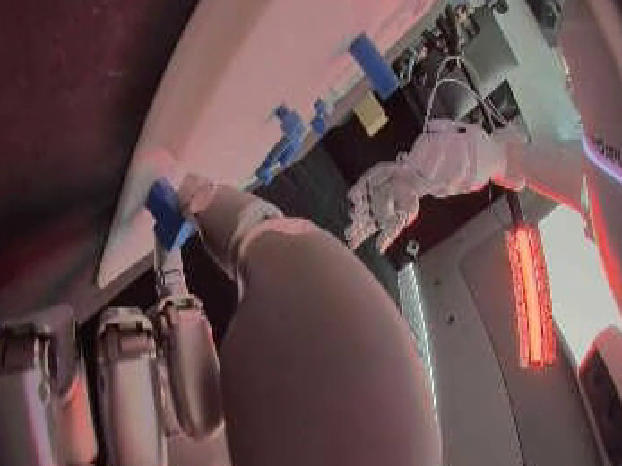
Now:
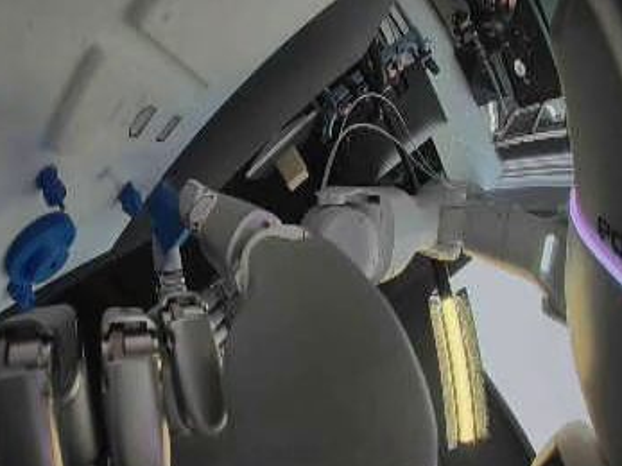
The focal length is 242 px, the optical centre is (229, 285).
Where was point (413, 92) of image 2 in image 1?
[484, 35]
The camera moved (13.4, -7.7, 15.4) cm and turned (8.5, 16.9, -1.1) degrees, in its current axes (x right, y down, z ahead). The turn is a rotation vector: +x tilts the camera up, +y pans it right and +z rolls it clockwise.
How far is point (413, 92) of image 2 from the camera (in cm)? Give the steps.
In image 1: (484, 35)
Lens distortion: too large to triangulate
Depth ≈ 99.9 cm
